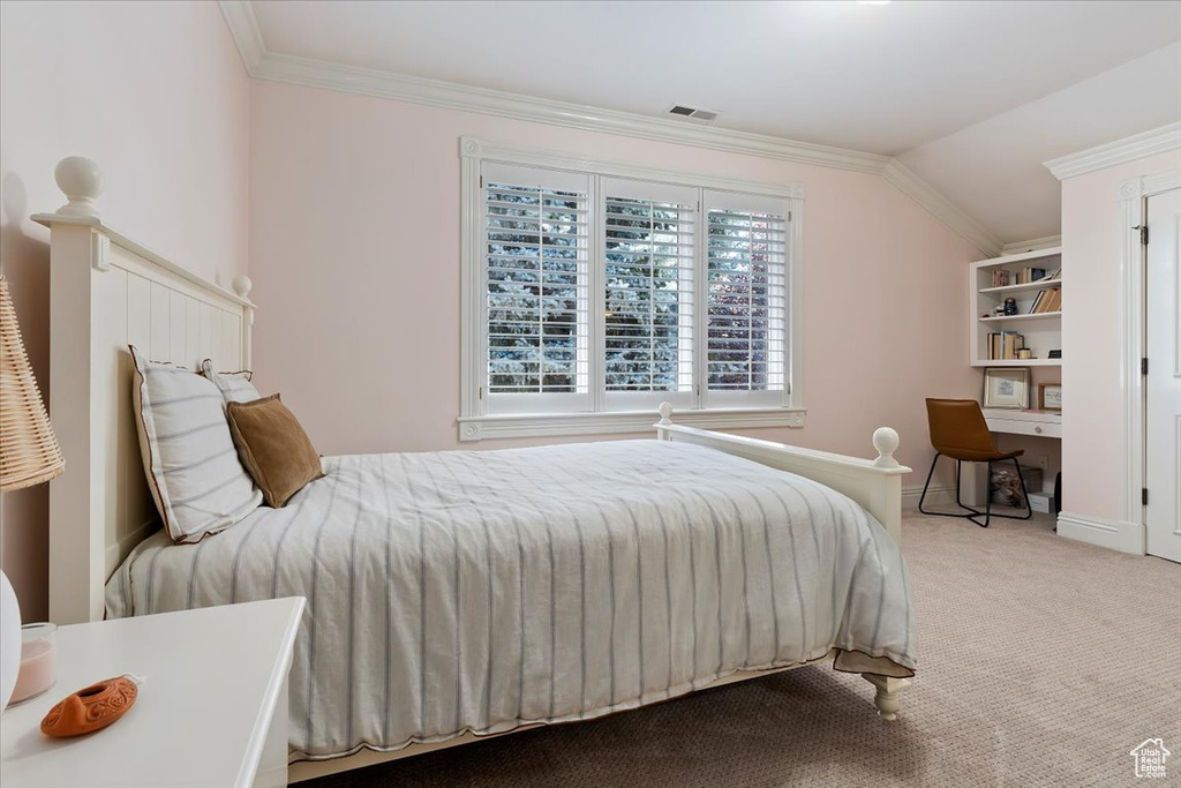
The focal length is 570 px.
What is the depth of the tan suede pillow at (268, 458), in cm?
161.6
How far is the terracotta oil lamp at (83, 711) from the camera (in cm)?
65.1
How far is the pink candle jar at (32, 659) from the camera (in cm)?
72.8
